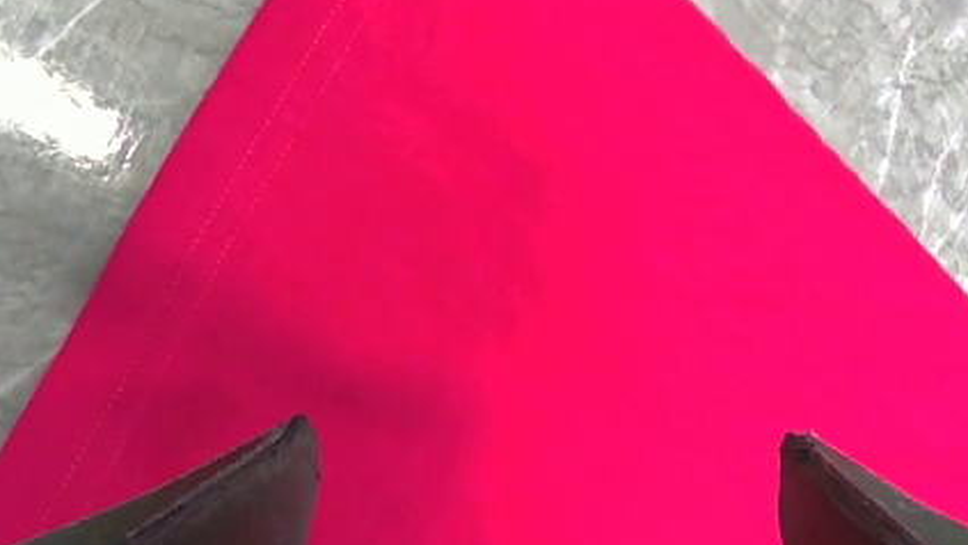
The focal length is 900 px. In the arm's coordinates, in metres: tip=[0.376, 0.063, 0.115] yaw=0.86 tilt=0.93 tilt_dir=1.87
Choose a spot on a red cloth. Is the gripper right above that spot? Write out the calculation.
Red cloth: at (484, 211)
Spot straight below the gripper: (335, 368)
Gap right in the picture ~ 0.042 m
Gap up in the picture ~ 0.040 m
Picture right, in the arm's axes = (cos(yaw), sin(yaw)) = (cos(0.86), sin(0.86)) = (0.652, 0.758)
Picture up, in the arm's axes = (-sin(yaw), cos(yaw)) = (-0.758, 0.652)
Move = gap right * picture right + gap up * picture up = 0.042 * (0.652, 0.758) + 0.040 * (-0.758, 0.652) = (-0.003, 0.058) m
Goal = tip + move = (0.376, 0.063) + (-0.003, 0.058) = (0.373, 0.121) m
Distance to move = sqrt((-0.003)**2 + 0.058**2) = 0.058 m
Lined up (within 0.02 m)? 0.058 >= 0.02, so no
